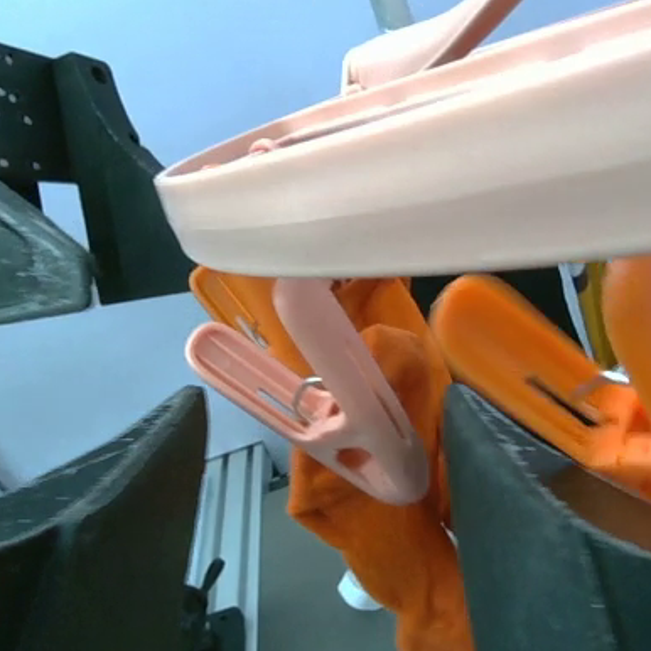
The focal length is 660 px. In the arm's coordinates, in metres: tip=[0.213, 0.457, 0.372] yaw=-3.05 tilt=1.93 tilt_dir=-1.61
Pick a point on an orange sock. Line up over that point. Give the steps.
Orange sock: at (393, 557)
Spot straight below the gripper: (381, 529)
Offset right in the image ≈ 0.000 m
Offset up in the image ≈ -0.002 m
Image right, in the arm's axes = (cos(yaw), sin(yaw)) = (cos(-3.05), sin(-3.05)) = (-0.996, -0.091)
Image up, in the arm's axes = (-sin(yaw), cos(yaw)) = (0.091, -0.996)
Move = offset right × image right + offset up × image up = 0.000 × (-0.996, -0.091) + (-0.002) × (0.091, -0.996) = (0.000, 0.002) m
Goal = tip + move = (0.213, 0.457) + (0.000, 0.002) = (0.213, 0.459) m
Distance to move = √(0.000² + 0.002²) = 0.002 m
Lined up to begin with (within 0.02 m)? 0.002 < 0.02, so yes
